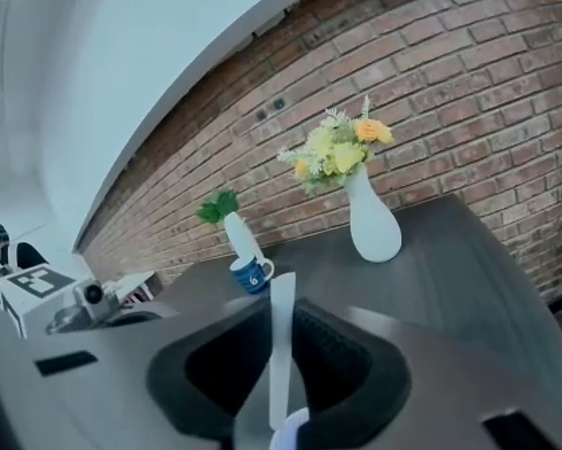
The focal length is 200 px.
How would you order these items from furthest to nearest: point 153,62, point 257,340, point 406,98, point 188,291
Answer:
point 188,291 → point 153,62 → point 406,98 → point 257,340

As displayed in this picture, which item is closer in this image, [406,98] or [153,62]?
[406,98]

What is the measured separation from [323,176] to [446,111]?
0.410 meters

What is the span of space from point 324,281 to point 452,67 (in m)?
0.641

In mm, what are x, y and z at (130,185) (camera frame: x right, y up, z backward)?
(-947, 226, -1084)

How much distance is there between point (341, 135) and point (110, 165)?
1169 millimetres

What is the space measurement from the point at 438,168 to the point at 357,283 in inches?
15.71

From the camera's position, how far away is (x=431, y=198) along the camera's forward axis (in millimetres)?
504

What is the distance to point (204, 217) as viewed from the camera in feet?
2.084

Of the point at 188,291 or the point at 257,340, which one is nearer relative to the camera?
the point at 257,340

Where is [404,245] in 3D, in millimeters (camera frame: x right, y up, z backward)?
(277, -52, -414)

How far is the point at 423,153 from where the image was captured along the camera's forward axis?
1.523 ft

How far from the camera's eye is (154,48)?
0.471 meters

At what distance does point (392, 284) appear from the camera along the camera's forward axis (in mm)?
344

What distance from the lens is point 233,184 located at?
2.495ft

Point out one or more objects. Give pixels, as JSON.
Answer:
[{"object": "straw", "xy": [281, 358]}]

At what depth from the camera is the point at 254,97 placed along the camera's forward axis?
570 mm

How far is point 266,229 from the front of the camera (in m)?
0.795
